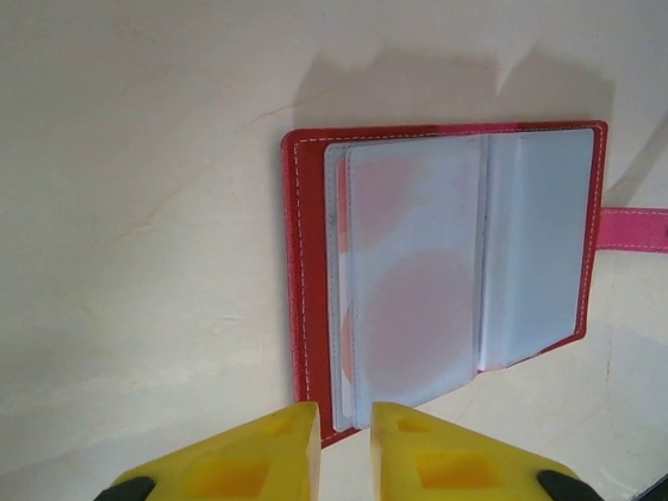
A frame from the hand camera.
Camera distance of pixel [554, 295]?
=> 8.0 inches
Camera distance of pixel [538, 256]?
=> 7.5 inches
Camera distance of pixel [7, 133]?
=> 3.9 inches
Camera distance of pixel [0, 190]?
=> 4.0 inches
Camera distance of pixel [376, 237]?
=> 5.8 inches
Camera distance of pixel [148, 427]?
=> 5.1 inches
